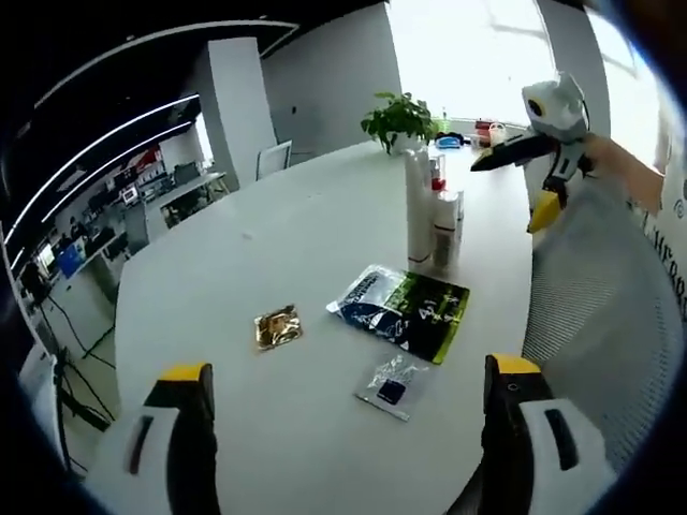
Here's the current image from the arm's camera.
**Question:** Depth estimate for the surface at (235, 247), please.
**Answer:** Around 0.493 metres.

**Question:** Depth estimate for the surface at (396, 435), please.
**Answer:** Around 0.154 metres.

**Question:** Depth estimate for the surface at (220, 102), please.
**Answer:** Around 1.870 metres.

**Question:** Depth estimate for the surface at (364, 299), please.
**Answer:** Around 0.298 metres.

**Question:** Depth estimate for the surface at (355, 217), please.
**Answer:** Around 0.512 metres.

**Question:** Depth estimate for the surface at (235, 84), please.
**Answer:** Around 1.903 metres.

